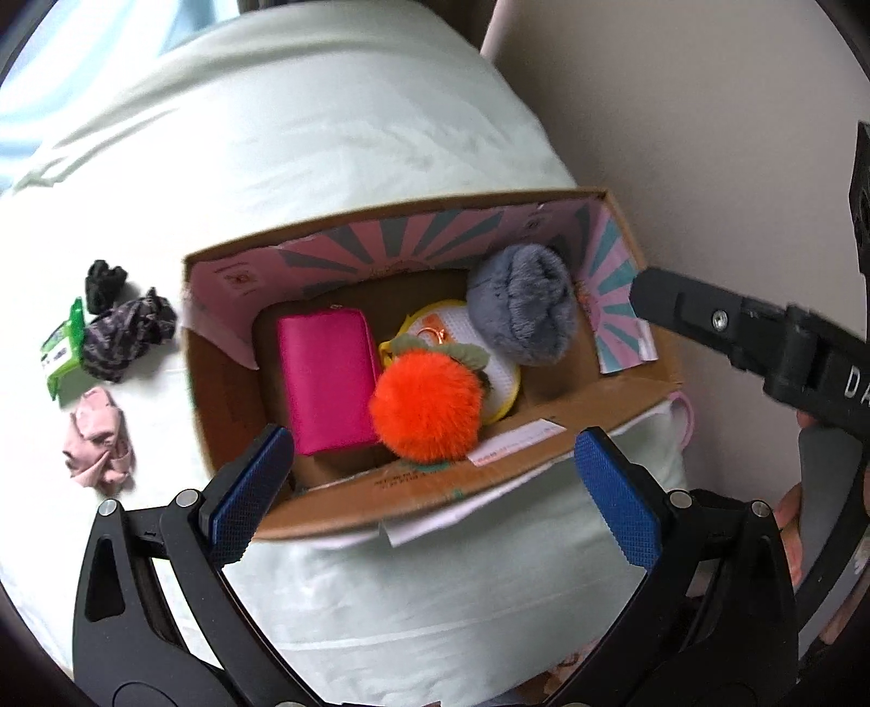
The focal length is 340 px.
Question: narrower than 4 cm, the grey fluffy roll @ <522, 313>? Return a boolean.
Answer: False

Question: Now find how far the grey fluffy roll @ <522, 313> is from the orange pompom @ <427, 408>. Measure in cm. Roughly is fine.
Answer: 9 cm or so.

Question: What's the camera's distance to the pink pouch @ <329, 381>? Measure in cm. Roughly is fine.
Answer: Somewhere near 22 cm.

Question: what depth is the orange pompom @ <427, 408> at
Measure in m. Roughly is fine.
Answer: Its depth is about 0.20 m.

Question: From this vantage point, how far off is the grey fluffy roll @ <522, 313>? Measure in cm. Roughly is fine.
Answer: The depth is 23 cm.

